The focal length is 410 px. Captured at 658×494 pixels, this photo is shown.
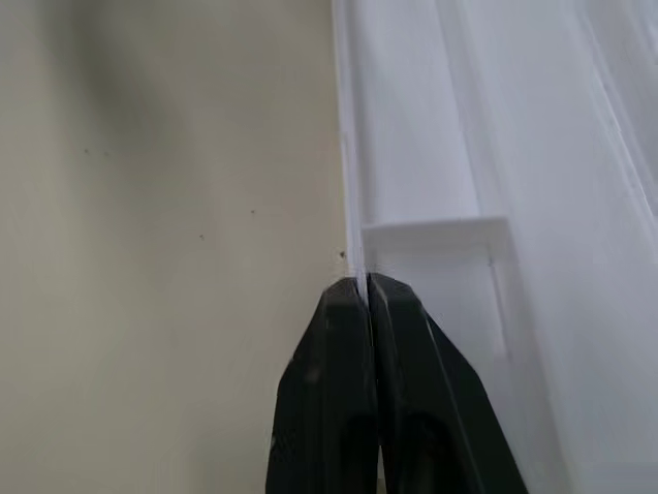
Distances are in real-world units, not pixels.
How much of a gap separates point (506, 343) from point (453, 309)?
15mm

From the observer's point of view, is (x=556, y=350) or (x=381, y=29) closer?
(x=556, y=350)

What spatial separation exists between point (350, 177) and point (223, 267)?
0.044m

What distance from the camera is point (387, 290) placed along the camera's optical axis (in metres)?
0.081

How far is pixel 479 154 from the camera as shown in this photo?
12.0 cm

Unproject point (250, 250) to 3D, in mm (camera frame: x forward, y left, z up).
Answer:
(113, 22, -1)

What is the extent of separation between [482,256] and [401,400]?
0.200 feet

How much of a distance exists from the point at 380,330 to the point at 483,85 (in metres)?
0.093

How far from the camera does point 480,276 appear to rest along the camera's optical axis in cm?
10.8

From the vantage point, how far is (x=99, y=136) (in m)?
0.130

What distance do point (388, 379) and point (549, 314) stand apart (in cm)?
6.0

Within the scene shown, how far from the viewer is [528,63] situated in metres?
0.130

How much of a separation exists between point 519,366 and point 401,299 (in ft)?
0.144

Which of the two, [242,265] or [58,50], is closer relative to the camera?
[242,265]

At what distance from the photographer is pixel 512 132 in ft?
0.397

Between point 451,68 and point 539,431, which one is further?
point 451,68

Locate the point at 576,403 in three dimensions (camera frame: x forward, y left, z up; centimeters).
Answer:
(9.5, -5.8, -3.6)

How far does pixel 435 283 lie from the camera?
108 mm

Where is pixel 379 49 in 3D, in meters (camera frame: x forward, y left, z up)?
(0.130, -0.016, 0.063)

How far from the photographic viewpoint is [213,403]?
0.323 ft

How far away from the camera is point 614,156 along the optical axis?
0.386 ft
